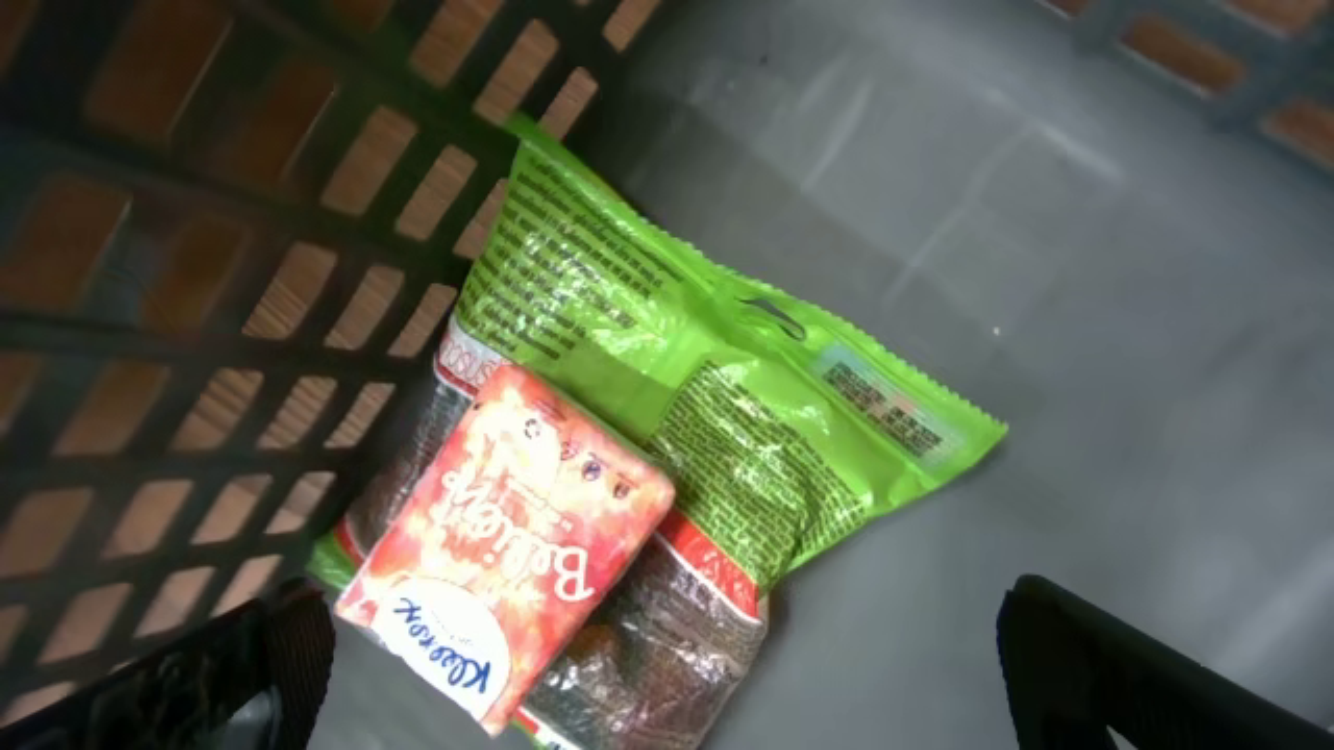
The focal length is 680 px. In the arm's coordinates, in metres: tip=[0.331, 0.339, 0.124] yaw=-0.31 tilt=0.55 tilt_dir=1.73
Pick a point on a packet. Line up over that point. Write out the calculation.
Packet: pixel (538, 501)
Where the gripper would land: (746, 521)
Error right in the image ≈ -0.044 m
Error up in the image ≈ 0.006 m
Image right, in the arm's axes = (cos(yaw), sin(yaw)) = (cos(-0.31), sin(-0.31)) = (0.952, -0.305)
Image up, in the arm's axes = (-sin(yaw), cos(yaw)) = (0.305, 0.952)
Move = error right × image right + error up × image up = -0.044 × (0.952, -0.305) + 0.006 × (0.305, 0.952) = (-0.040, 0.019) m
Goal = tip + move = (0.331, 0.339) + (-0.040, 0.019) = (0.291, 0.358) m
Distance to move = √((-0.040)² + 0.019²) = 0.044 m
Lined up to begin with (within 0.02 m)? 0.044 ≥ 0.02, so no
